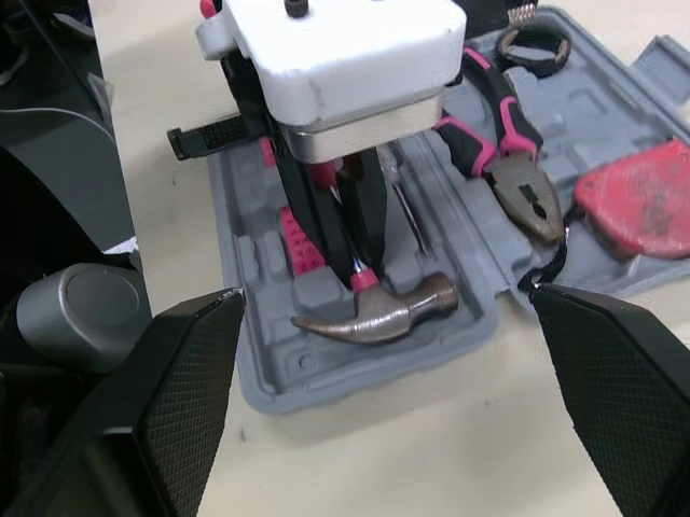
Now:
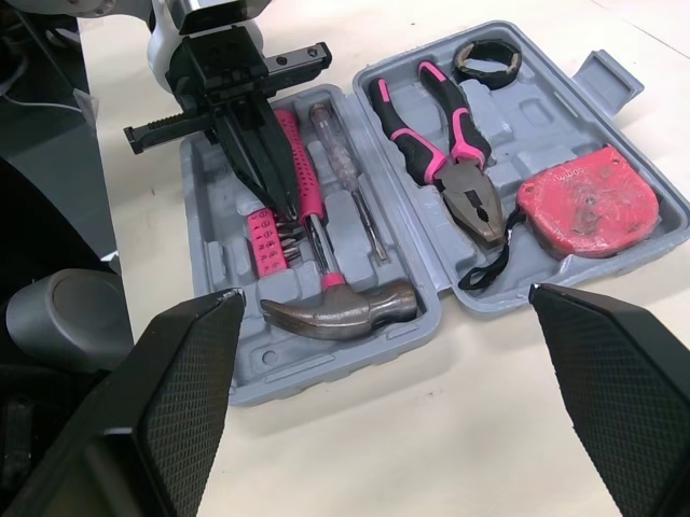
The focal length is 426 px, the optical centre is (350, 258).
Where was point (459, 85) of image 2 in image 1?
[505, 73]
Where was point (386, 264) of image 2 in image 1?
[433, 262]
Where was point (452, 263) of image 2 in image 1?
[508, 262]
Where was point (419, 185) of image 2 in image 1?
[467, 179]
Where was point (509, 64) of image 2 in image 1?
[557, 51]
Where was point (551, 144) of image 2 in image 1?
[608, 137]
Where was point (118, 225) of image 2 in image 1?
[137, 217]
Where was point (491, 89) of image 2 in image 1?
[538, 78]
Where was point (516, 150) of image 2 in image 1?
[571, 142]
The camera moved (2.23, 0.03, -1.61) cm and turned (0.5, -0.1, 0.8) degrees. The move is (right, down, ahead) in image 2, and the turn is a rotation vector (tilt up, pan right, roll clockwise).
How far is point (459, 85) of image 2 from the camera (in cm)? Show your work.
Same point in image 1: (505, 73)
Lens distortion: small
Corrected for the turn = (505, 73) rotated by (-0.5, 0.1, -0.8) degrees = (503, 75)
Shift in x = 503 - 459 = 44 px
Pixels from centre = 503 - 350 = 153 px
Depth = (focal length * move right - pixels from centre * move ahead) / shift = (426 * 2.23 - 153 * (-1.61)) / 44 = (949.98 - (-246.33)) / 44 = 1196.31 / 44 = 27.2 cm
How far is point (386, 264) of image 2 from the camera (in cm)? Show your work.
Same point in image 1: (433, 262)
Lens distortion: small
Corrected for the turn = (433, 262) rotated by (-0.5, 0.1, -0.8) degrees = (434, 265)
Shift in x = 434 - 386 = 48 px
Pixels from centre = 434 - 350 = 84 px
Depth = (focal length * move right - pixels from centre * move ahead) / shift = (426 * 2.23 - 84 * (-1.61)) / 48 = (949.98 - (-135.24)) / 48 = 1085.22 / 48 = 22.6 cm
